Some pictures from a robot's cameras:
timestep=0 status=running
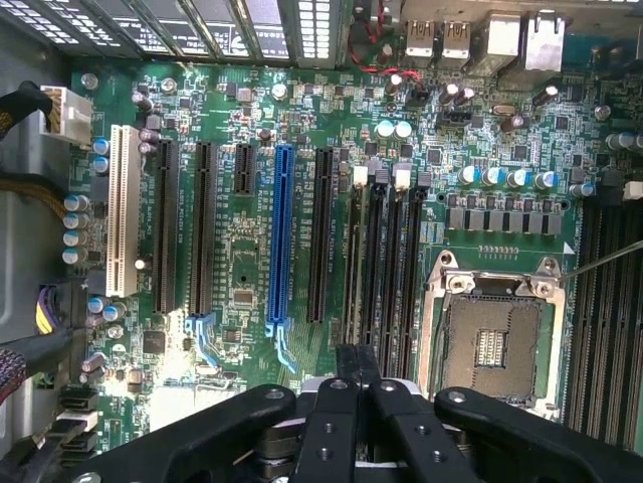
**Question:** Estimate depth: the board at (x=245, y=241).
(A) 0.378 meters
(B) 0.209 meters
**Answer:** B

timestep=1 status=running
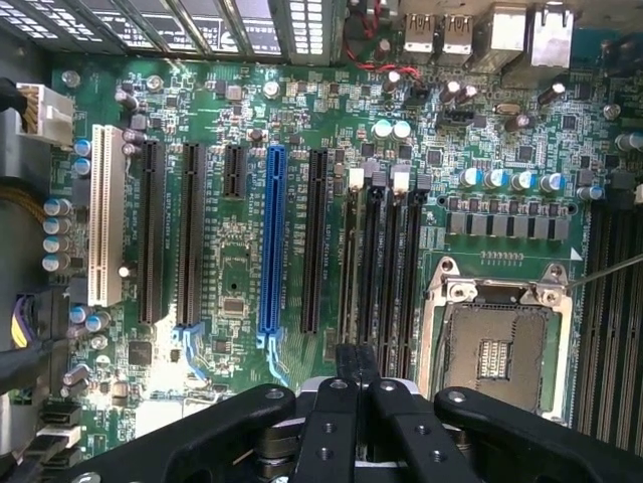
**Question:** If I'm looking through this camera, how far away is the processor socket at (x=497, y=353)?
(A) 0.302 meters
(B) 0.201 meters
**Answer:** B

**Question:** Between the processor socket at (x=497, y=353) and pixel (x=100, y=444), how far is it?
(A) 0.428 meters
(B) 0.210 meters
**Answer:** B

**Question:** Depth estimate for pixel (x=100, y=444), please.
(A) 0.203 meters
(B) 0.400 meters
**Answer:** A

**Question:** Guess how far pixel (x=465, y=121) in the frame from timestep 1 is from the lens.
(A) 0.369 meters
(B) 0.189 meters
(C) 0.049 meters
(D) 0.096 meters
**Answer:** B

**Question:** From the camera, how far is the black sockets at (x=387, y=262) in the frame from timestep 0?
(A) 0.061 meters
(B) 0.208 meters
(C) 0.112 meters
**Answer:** B

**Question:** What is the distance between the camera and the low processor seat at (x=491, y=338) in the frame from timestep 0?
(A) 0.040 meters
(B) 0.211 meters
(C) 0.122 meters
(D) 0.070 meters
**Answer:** B

